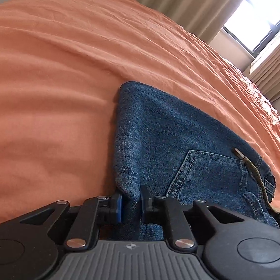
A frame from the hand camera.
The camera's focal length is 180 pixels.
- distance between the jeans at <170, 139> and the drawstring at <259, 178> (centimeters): 17.0
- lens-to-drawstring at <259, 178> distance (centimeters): 23.3
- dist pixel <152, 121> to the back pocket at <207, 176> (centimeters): 8.0
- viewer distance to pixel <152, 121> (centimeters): 18.0
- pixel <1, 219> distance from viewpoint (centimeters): 7.6
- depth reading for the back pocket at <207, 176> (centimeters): 18.4
